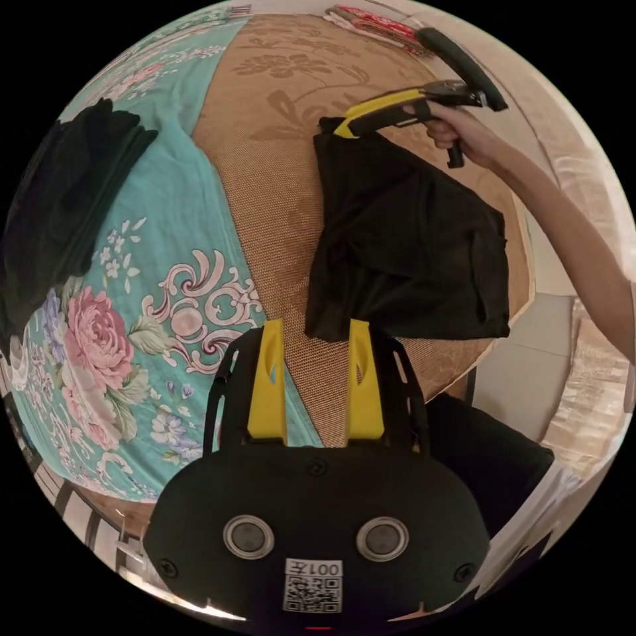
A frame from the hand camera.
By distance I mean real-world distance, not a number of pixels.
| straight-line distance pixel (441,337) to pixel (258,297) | 33.3 cm |
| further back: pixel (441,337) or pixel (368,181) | Pixel (441,337) |
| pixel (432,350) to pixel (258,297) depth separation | 9.1 cm |
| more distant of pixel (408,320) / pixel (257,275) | Pixel (408,320) |
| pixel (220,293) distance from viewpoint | 21.3 cm |
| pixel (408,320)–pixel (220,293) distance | 28.2 cm |
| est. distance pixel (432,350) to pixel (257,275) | 32.8 cm |
